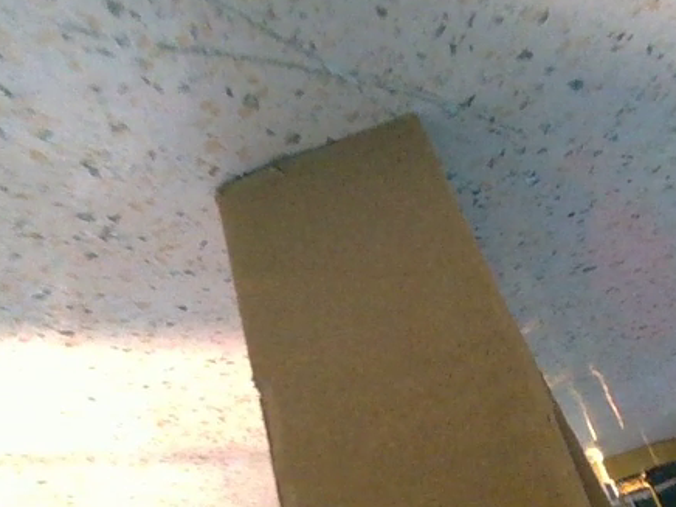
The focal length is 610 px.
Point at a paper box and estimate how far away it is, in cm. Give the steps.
Location: (413, 484)
Endpoints: (281, 505), (561, 412)
Size in pixels = √((561 − 281)² + (505 − 412)²) = 295 px
Real size ≈ 5.2 cm
Depth = focal length × real size / size in pixels = 610 × 5.2 / 295 = 10.8 cm
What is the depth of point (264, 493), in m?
0.383
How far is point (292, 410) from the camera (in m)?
0.114
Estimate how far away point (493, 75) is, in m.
0.132
